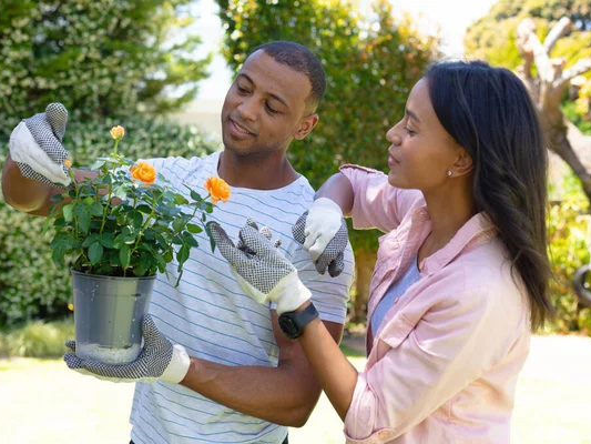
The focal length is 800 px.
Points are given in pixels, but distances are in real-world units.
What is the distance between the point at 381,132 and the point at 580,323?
12.0 feet

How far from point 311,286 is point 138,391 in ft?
1.81

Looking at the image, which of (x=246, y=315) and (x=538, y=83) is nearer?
(x=246, y=315)

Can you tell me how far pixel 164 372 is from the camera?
1.74 m

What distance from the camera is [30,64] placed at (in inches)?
296

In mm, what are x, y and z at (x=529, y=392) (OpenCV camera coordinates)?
(1907, 1388, 6510)

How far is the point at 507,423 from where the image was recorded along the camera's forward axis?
1.77 meters

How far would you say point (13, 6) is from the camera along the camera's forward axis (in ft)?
23.9

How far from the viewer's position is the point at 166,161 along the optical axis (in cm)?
218

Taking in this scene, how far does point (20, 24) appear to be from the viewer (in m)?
7.36

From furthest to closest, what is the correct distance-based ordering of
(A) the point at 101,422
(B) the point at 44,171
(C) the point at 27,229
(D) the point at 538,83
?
(D) the point at 538,83 > (C) the point at 27,229 > (A) the point at 101,422 > (B) the point at 44,171

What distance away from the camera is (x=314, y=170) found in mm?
7631

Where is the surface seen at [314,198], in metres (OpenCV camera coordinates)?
(0.05, -0.06, 2.12)

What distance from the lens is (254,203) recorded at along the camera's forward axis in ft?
6.75

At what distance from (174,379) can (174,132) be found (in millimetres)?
5963

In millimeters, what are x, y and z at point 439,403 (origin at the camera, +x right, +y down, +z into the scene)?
(300, 377, 1663)

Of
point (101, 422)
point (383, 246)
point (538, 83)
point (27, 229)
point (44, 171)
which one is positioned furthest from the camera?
point (538, 83)

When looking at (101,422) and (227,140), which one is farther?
(101,422)

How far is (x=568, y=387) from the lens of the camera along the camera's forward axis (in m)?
6.69

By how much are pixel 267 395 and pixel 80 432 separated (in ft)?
11.6

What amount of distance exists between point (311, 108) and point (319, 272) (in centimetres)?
60

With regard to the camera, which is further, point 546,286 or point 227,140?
point 227,140

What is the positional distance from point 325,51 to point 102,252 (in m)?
6.26
